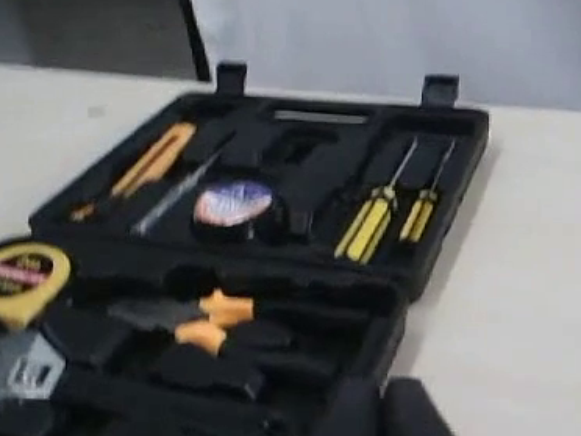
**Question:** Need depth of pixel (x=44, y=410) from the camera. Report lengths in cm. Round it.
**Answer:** 38 centimetres

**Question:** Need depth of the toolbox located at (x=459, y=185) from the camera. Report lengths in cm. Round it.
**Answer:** 51 centimetres

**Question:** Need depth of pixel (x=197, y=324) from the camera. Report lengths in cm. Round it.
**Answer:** 42 centimetres

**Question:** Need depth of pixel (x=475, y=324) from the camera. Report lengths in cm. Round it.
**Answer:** 42 centimetres

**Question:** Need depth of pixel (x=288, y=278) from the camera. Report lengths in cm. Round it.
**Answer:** 43 centimetres

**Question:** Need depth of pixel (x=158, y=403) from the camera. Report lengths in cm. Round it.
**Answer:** 36 centimetres

